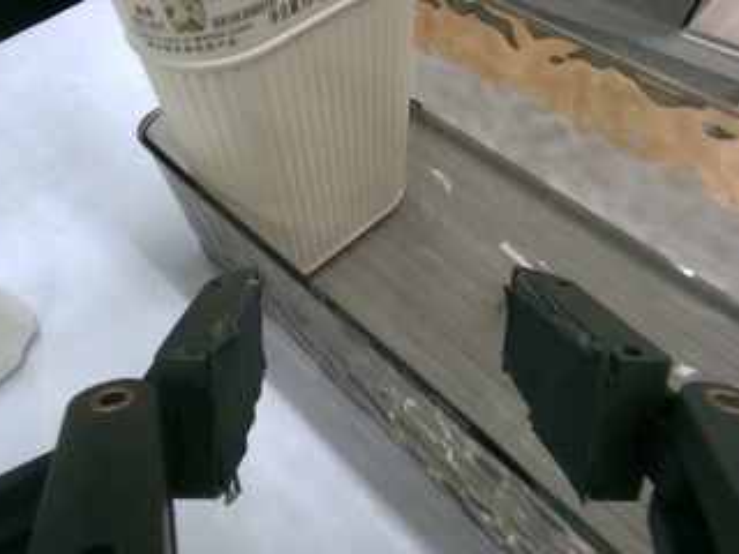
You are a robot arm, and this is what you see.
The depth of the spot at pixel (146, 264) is 24.0cm.
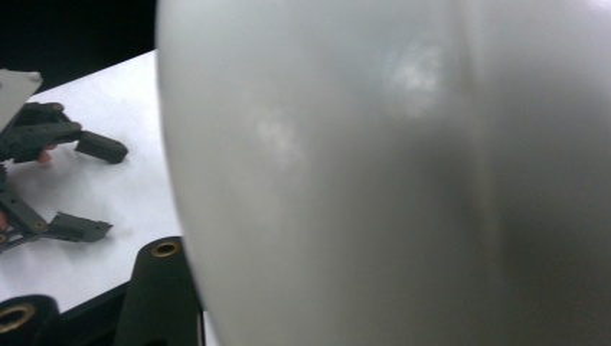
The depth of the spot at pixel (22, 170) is 30.7cm.
